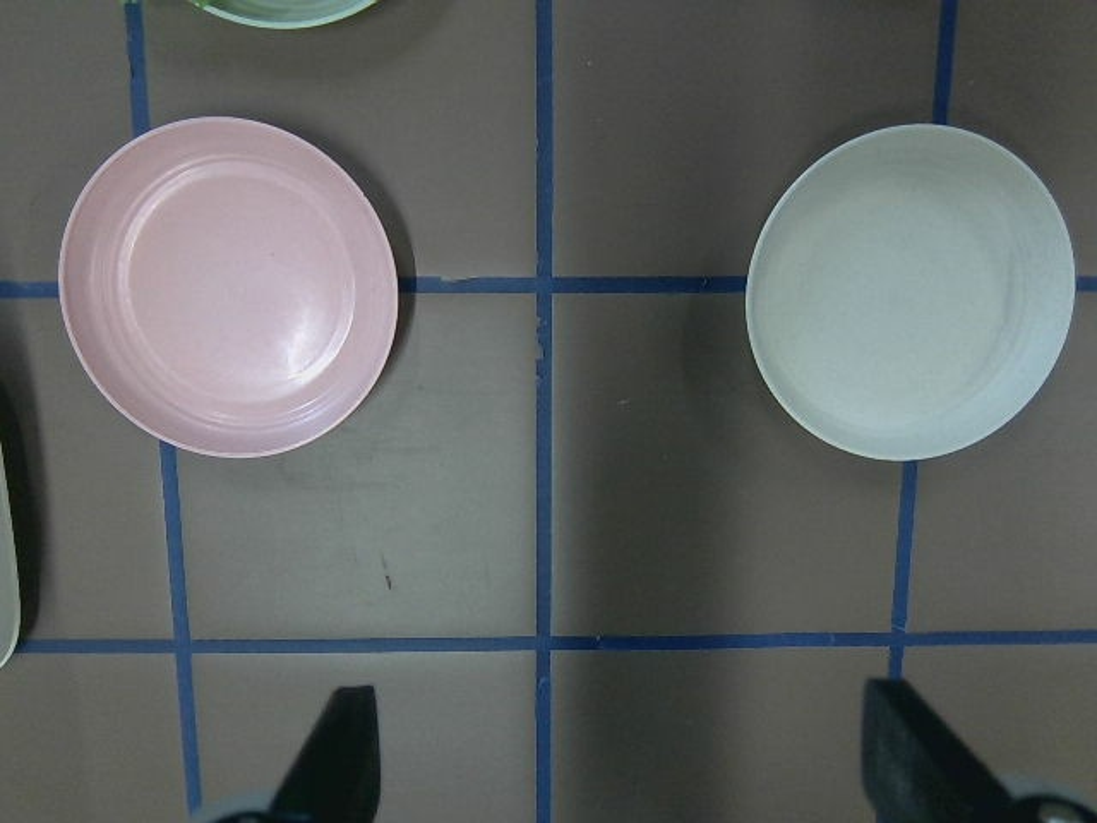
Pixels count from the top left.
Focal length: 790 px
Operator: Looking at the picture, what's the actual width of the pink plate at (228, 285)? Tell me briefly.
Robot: roughly 0.201 m
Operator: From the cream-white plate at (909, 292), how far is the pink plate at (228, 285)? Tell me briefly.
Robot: Straight line: 0.425 m.
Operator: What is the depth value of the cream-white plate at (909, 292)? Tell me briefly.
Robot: 0.499 m.
